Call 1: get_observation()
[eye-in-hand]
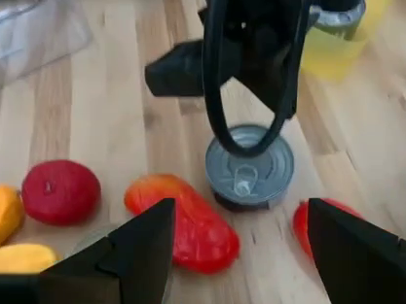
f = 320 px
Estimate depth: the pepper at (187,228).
26.3 cm
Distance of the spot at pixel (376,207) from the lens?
30.6 cm
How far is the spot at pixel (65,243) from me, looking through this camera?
31.0 cm
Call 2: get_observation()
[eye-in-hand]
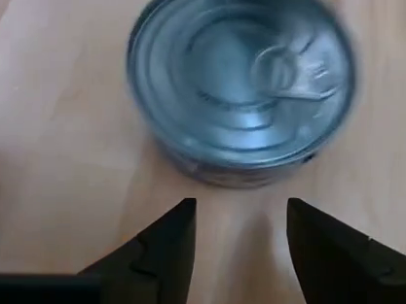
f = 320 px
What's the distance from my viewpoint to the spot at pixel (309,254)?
8.4 cm
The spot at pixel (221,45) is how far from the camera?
11.6 cm
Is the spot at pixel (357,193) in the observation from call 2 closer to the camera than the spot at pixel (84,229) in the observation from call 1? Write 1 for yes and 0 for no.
1
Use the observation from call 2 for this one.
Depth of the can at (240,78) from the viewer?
11.2 cm
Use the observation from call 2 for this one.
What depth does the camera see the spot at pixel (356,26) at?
16.1 cm
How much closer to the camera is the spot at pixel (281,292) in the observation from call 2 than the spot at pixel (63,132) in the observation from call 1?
25.8 cm
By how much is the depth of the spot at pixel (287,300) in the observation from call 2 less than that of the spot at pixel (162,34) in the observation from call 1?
33.0 cm
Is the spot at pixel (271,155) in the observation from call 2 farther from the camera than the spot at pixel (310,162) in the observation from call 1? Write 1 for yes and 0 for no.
0
